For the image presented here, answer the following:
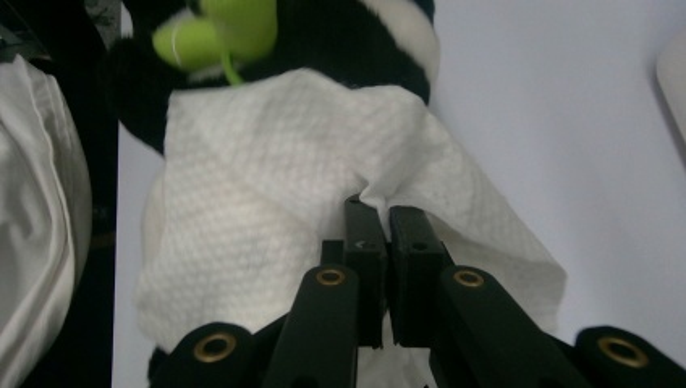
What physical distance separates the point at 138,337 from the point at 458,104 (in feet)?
0.796

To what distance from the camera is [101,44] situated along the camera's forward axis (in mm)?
472

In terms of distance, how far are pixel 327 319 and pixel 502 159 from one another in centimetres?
20.5

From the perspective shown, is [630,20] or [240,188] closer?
[240,188]

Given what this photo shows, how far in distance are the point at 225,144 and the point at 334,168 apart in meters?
0.032

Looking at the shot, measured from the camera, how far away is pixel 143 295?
111 millimetres

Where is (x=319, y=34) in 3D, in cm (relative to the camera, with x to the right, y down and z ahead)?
(-0.9, -6.1, 13.4)

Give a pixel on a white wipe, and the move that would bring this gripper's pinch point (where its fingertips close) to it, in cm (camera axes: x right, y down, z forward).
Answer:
[267,212], offset (-3.0, -0.1, -1.2)

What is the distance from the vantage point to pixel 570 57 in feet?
0.851

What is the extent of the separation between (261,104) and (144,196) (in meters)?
0.159

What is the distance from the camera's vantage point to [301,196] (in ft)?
0.324

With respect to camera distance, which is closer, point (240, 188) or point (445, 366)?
point (445, 366)

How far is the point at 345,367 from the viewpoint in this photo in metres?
0.048

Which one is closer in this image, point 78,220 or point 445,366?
point 445,366

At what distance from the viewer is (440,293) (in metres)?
0.068

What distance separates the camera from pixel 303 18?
13.2cm

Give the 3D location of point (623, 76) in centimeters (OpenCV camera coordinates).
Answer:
(20.3, -8.5, 25.2)

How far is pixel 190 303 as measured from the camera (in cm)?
10.6
